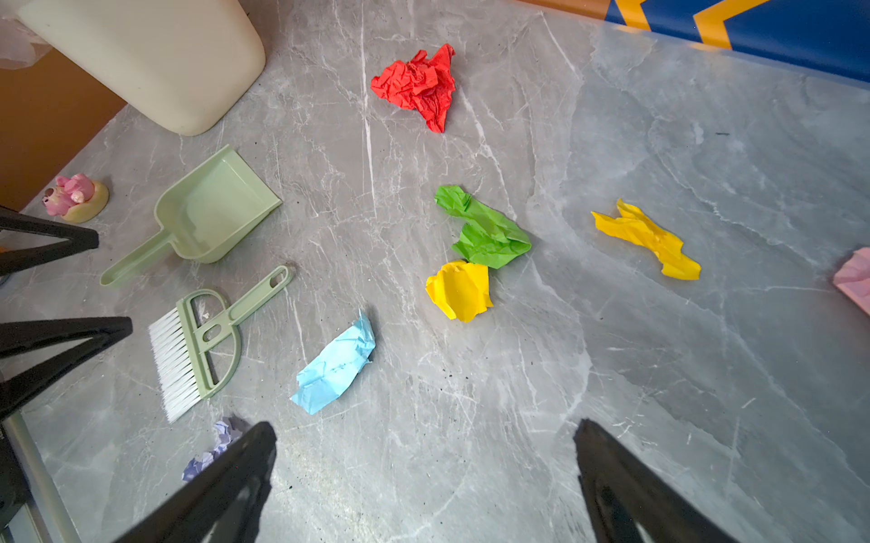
### Assuming x increases rightward, does the lilac scrap @ (224, 432) have a smaller x-coordinate than the image's centre pixel? Answer in JSON.
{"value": "yes"}

### Were the pale green dustpan @ (219, 202) exchanged with an item placed at the very middle of the picture, in which direction, right or left, would the item be carried? Answer in JSON.
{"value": "left"}

